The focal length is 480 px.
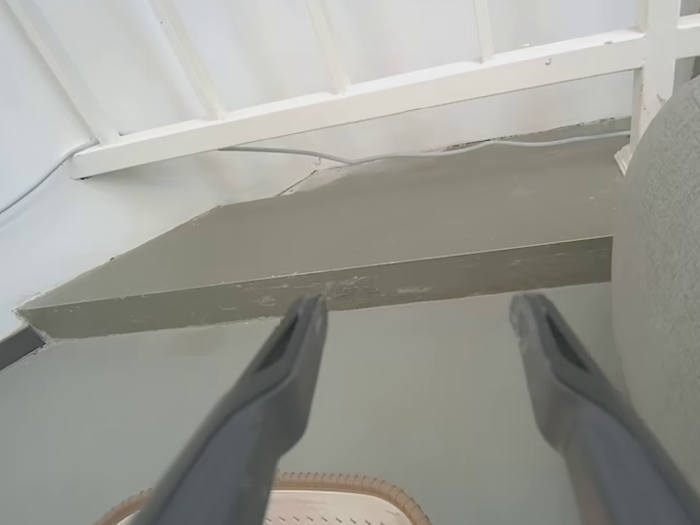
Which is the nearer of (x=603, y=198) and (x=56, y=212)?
(x=603, y=198)

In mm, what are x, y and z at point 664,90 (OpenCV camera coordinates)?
(389, -214, 548)

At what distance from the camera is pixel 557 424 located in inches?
3.13

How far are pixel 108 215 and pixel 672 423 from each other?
2.861 feet

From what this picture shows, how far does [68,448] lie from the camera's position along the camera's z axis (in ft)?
2.180

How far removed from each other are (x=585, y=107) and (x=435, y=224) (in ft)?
1.215

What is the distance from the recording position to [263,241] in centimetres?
77.9

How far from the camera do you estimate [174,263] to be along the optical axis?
81.2cm

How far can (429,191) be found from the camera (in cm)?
74.7

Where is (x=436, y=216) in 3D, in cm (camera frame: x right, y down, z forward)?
(12.7, -6.7, 68.6)

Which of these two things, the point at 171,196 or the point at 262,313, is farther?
the point at 171,196

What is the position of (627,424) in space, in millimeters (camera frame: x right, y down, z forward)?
(43, 25, 69)

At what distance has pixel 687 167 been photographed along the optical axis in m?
0.240

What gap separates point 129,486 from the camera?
22.88 inches

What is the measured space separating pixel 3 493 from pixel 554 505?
2.212 ft

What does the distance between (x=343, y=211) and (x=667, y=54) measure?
490mm

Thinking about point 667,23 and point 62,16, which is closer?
point 667,23

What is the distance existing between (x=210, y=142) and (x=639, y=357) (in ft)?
2.064

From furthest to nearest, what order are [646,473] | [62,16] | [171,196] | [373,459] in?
[171,196]
[62,16]
[373,459]
[646,473]

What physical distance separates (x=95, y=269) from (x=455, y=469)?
28.19 inches

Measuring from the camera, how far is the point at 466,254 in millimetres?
597

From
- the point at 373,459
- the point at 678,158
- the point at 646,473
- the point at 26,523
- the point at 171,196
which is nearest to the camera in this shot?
the point at 646,473

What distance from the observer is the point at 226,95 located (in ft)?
2.882
